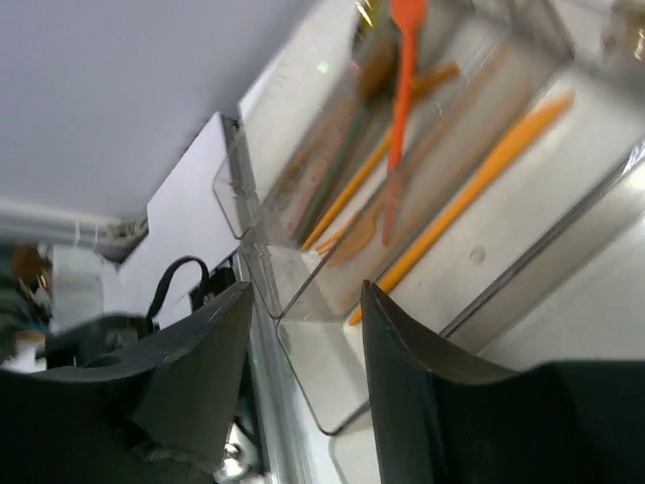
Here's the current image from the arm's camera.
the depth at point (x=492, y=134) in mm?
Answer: The camera is 228 mm from point (x=492, y=134).
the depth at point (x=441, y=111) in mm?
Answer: The camera is 255 mm from point (x=441, y=111).
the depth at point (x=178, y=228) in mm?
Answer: The camera is 520 mm from point (x=178, y=228).
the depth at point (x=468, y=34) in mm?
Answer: The camera is 249 mm from point (x=468, y=34).
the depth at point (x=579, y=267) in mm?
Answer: The camera is 188 mm from point (x=579, y=267).
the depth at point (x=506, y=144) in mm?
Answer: The camera is 219 mm from point (x=506, y=144).
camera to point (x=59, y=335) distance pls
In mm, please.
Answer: Roughly 299 mm from the viewpoint.
